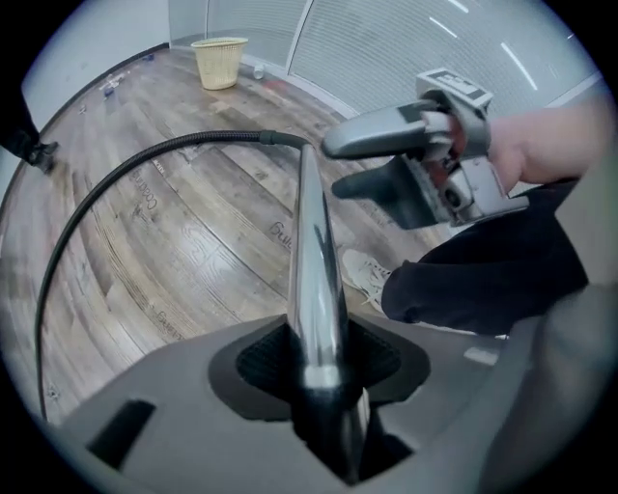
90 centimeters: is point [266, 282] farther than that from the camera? no
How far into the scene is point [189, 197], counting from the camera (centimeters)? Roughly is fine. 33 centimeters or so.
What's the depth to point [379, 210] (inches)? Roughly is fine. That's 22 inches.
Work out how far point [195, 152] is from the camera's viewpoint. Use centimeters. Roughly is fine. Somewhere near 36 centimeters.
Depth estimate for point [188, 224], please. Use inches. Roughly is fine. Roughly 13 inches from the viewpoint.
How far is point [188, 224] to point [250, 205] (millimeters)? About 180 millimeters apart.
